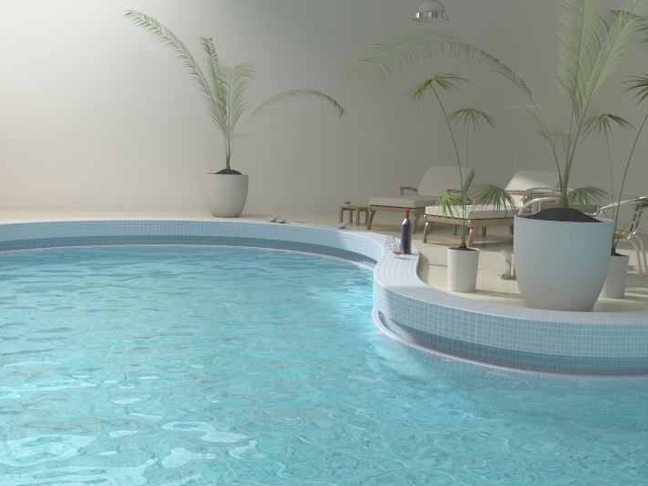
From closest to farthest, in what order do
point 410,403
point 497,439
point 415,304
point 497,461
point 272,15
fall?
1. point 497,461
2. point 497,439
3. point 410,403
4. point 415,304
5. point 272,15

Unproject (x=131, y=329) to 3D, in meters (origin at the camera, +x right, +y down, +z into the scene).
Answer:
(-1.38, 0.62, 5.80)

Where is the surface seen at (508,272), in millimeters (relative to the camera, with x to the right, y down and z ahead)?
(1597, 253, 7036)

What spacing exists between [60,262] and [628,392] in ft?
20.8

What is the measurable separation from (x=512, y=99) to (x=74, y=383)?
38.0 feet

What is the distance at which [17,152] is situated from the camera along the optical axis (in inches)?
482

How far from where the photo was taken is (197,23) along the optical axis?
12.8 m

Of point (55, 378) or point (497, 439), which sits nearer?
point (497, 439)

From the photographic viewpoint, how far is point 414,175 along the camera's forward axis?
557 inches

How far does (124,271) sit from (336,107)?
20.3 ft

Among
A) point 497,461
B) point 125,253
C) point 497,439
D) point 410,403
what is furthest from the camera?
point 125,253

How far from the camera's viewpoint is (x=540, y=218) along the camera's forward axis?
18.0 feet

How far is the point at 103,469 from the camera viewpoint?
10.9 ft

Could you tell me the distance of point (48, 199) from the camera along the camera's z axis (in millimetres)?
12465

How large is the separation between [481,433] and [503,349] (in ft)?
4.33

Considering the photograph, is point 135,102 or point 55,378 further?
point 135,102

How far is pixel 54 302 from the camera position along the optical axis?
22.0 feet

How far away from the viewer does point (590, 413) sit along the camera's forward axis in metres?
4.24

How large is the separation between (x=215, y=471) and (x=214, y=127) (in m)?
10.2

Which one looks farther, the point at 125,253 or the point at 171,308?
the point at 125,253

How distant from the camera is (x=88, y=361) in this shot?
493 centimetres

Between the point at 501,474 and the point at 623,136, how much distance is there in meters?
9.38

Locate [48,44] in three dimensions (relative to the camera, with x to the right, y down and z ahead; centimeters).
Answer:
(-416, -300, 1219)
